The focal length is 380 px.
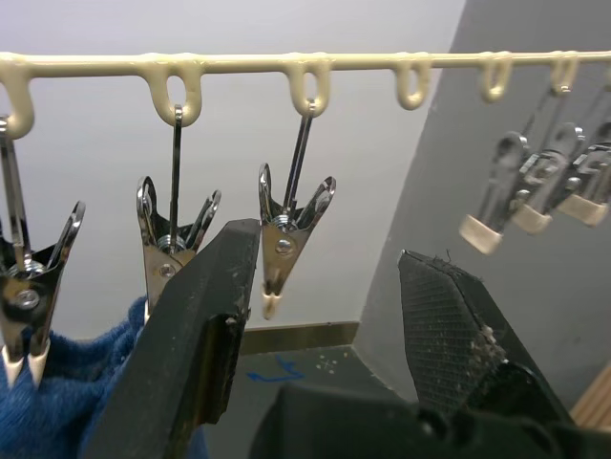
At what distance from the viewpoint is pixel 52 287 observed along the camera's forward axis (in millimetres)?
136

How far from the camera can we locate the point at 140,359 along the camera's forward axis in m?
0.061

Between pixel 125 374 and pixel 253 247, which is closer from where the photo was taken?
pixel 125 374

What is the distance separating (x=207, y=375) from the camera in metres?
0.067

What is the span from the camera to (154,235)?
0.162 metres

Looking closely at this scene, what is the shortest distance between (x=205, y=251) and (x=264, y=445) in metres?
0.042

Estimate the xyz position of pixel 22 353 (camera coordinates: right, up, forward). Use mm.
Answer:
(-98, -44, 131)

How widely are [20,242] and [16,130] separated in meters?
0.041

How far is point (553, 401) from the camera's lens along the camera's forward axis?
0.207 ft

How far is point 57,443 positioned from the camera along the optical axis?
12.0 cm

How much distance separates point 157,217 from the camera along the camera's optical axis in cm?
16.9

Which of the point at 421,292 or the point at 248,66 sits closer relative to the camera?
the point at 421,292

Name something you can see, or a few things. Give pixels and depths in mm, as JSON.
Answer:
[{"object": "blue sock", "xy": [58, 403], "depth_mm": 125}]

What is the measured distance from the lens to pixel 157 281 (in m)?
0.154

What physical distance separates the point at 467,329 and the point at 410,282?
29 millimetres

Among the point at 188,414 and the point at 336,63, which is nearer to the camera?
the point at 188,414

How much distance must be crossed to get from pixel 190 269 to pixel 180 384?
2.6 centimetres

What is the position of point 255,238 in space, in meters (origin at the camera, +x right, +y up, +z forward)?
(-0.012, -0.002, 0.091)
